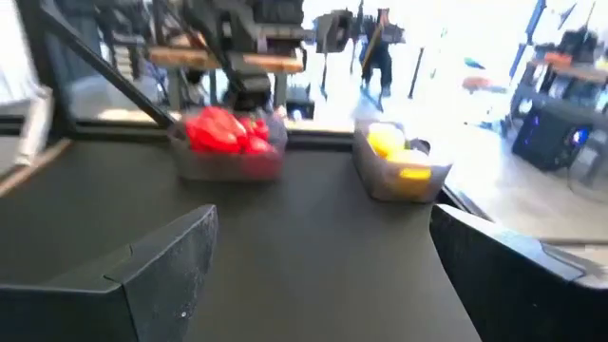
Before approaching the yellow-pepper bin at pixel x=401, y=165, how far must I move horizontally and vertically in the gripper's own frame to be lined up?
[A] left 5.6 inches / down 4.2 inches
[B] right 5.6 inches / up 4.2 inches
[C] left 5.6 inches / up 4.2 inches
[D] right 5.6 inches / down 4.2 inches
[D]
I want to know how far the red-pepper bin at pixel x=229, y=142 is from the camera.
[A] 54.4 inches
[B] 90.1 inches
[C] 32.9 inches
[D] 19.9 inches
[D]
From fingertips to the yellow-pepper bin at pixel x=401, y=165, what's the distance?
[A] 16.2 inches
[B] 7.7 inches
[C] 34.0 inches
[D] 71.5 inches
[A]
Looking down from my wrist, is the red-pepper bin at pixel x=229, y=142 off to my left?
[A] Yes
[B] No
[A]
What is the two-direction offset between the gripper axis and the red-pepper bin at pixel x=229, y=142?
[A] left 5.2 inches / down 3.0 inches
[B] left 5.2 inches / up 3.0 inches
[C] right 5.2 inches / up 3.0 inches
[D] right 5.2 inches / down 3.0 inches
[A]
